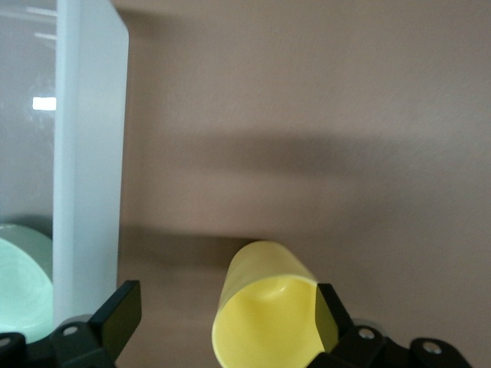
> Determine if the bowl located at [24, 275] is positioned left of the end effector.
Yes
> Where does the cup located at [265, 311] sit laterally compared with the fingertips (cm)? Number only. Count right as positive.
+2.4
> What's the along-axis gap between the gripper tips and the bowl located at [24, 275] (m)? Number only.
0.071
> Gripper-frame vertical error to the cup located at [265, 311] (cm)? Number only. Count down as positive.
+4.7
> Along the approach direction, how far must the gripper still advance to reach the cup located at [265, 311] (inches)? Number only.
3.0
